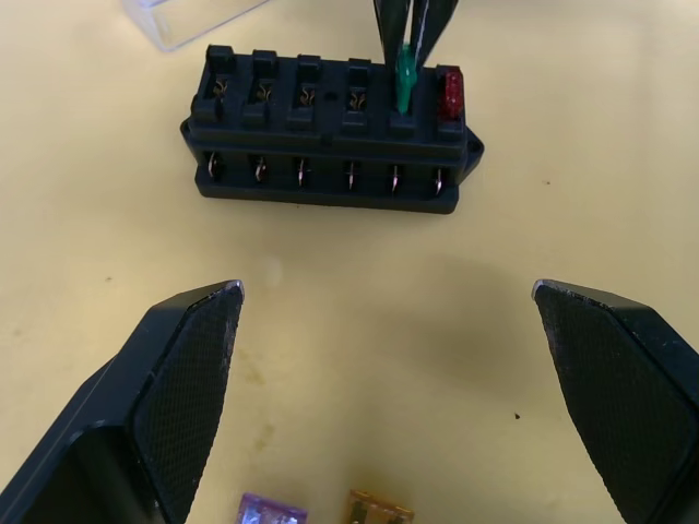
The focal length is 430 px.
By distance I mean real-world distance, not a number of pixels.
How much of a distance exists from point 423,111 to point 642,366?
9.7 centimetres

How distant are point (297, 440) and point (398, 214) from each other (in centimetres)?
8.1

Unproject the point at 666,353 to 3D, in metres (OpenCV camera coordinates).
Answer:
(0.048, 0.014, 0.064)

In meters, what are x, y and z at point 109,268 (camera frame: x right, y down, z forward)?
(-0.080, 0.003, 0.140)

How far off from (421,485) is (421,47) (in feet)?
0.402

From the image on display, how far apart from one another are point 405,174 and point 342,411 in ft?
0.253

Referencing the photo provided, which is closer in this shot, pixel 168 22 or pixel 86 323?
pixel 86 323

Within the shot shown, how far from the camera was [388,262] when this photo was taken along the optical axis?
14.3cm

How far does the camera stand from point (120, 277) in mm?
139

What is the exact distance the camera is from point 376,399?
12.2 centimetres

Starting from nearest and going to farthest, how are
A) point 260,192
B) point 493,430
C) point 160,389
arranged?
point 160,389, point 493,430, point 260,192

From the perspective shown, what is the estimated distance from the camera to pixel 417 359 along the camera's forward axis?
12.6 centimetres

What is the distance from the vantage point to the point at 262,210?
0.153 m

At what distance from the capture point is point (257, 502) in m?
0.110

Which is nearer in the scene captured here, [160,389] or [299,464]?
[160,389]

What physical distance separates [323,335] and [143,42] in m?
0.150

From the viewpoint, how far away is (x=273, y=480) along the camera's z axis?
0.114 metres

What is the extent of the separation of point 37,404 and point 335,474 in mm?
89

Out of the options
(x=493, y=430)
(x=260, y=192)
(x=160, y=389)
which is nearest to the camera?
(x=160, y=389)

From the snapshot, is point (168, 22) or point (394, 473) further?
point (168, 22)

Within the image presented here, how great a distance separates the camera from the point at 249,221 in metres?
0.151

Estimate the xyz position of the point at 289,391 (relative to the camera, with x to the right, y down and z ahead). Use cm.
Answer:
(-1.7, 3.8, 12.4)

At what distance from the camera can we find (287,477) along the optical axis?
114 millimetres
